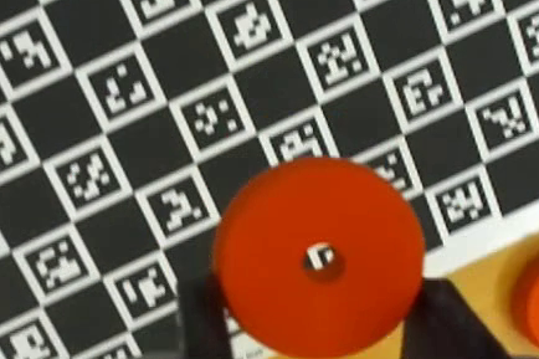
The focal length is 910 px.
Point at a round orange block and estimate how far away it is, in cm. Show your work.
Pixel: (318, 234)
Endpoints: (222, 292), (418, 224)
Apparent size = √((418 - 222)² + (292 - 224)²) = 207 px
Physical size ≈ 3.6 cm
Depth = focal length × physical size / apparent size = 910 × 3.6 / 207 = 15.8 cm
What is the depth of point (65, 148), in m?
0.260
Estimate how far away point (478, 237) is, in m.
0.286
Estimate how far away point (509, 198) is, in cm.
28.3
